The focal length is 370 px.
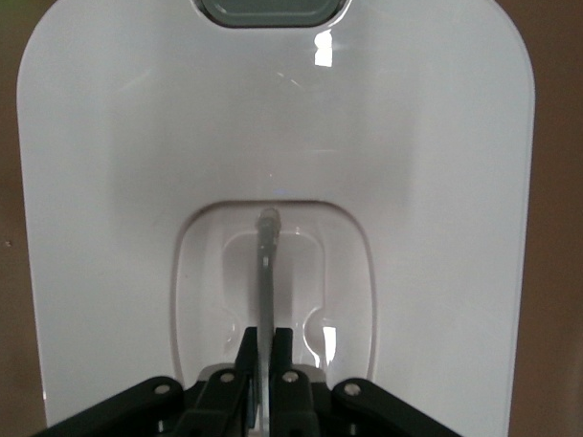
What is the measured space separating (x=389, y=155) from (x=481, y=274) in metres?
0.068

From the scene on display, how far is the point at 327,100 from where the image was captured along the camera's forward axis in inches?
6.29

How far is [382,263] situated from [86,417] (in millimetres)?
125

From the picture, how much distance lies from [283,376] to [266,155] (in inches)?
3.60

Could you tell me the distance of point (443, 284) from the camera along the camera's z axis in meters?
0.168

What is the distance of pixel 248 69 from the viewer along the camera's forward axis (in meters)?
0.158

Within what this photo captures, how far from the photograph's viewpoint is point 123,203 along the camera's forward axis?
0.170m

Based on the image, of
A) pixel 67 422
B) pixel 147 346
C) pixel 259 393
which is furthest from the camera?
pixel 147 346

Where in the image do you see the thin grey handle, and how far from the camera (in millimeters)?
(265, 275), 162 millimeters

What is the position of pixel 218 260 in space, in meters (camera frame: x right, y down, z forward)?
(-0.034, 0.020, 0.175)

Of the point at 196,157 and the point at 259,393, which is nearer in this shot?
the point at 259,393

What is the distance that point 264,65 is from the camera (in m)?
0.158

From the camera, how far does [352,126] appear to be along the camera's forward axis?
161 mm

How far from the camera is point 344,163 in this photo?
16.4 cm

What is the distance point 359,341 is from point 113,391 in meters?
0.125

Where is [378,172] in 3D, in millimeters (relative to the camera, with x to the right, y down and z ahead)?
(38, -20, 164)

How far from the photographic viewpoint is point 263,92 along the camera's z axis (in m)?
0.160

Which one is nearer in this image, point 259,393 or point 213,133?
point 259,393
